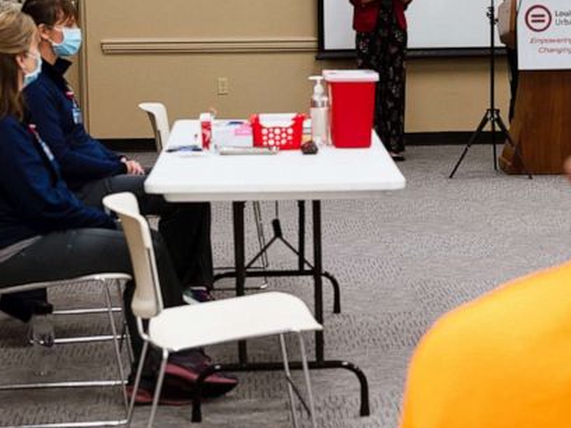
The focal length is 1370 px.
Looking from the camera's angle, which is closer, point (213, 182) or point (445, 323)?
point (445, 323)

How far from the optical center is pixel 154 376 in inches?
162

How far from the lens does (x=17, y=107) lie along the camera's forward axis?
408cm

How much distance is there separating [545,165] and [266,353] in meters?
3.70

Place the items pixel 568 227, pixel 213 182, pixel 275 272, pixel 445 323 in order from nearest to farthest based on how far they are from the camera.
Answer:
pixel 445 323, pixel 213 182, pixel 275 272, pixel 568 227

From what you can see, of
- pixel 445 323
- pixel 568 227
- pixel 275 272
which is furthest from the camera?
pixel 568 227

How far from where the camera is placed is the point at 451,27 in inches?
359

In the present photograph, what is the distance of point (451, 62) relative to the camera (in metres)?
9.20

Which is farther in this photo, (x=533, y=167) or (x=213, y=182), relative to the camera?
(x=533, y=167)

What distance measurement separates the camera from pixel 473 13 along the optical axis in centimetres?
908

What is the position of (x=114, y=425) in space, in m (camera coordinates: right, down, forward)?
(-0.48, 0.59, 3.91)

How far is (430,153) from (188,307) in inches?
221

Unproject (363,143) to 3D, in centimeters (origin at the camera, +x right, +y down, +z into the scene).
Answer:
(25, -22, 434)

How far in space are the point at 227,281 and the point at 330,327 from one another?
797 millimetres

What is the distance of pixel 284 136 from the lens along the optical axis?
436 cm

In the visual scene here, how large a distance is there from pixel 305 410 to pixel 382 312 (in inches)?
41.5

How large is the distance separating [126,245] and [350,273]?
5.94 feet

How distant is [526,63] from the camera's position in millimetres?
7571

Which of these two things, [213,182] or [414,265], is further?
[414,265]

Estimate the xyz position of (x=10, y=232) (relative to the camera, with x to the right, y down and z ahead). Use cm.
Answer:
(-80, 5, 406)

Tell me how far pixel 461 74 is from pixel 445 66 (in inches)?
4.7

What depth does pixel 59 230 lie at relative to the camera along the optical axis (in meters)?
4.11

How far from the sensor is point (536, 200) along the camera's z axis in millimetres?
7117
